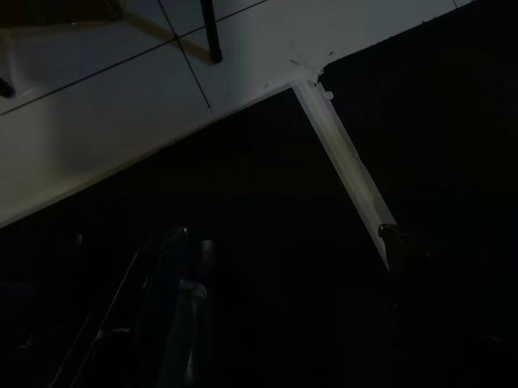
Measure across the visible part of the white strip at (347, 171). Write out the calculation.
Real size ≈ 5.7 cm
Edge pixels: (339, 176), (362, 164)
Apparent size = √((362 - 339)² + (176 - 164)²) = 26 px
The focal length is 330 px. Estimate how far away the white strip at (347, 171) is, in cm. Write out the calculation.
Distance = focal length × real size / apparent size = 330 × 5.7 / 26 = 72.3 cm
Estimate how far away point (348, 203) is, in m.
0.695
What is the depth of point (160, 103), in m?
0.688
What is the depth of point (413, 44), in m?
0.718
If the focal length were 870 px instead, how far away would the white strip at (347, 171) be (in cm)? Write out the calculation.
Distance = focal length × real size / apparent size = 870 × 5.7 / 26 = 190.7 cm
